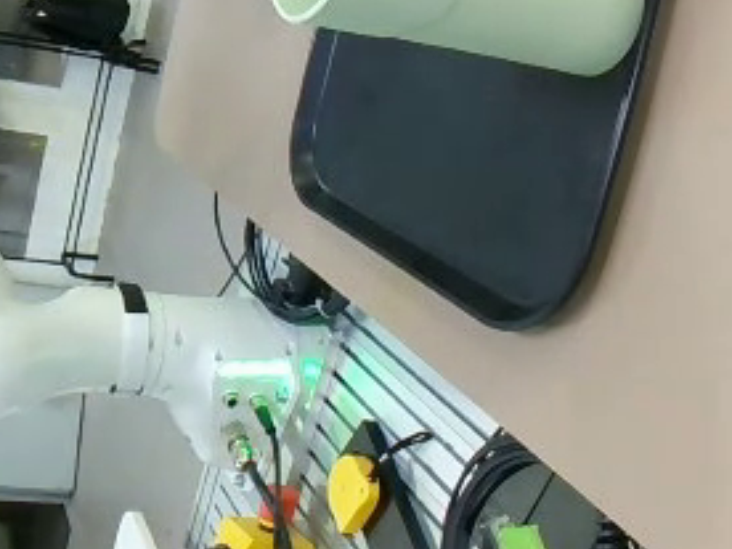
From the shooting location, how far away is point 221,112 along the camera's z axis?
2.974 ft

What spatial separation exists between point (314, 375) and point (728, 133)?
2.080ft

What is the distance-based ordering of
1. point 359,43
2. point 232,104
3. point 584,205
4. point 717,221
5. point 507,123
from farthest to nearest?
point 232,104 > point 359,43 > point 507,123 > point 584,205 > point 717,221

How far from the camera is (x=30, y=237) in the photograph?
165.34 inches

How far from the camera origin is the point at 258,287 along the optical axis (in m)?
1.024

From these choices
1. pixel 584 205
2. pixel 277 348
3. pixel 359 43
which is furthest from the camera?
pixel 277 348

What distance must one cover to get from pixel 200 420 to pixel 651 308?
0.648m

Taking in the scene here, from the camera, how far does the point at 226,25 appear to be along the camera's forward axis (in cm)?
92.7

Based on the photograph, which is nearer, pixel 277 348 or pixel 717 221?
pixel 717 221

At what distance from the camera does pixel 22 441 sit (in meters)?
4.485

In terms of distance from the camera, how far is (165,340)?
941 millimetres

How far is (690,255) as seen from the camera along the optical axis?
40.2 cm

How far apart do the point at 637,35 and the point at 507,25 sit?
7.3 centimetres

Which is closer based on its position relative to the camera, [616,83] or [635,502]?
[635,502]

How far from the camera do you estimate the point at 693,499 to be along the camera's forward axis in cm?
38.1

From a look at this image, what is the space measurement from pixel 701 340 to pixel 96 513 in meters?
4.179

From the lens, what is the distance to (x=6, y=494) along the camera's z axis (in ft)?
14.986

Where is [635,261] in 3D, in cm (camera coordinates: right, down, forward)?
(12.3, -0.6, 43.0)

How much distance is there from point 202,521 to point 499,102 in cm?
82.9

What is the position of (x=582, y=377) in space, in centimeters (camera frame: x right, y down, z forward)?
(10.4, 4.9, 45.2)

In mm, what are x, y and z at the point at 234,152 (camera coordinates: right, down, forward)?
(-118, -111, 867)

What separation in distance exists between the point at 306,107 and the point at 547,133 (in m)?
0.274
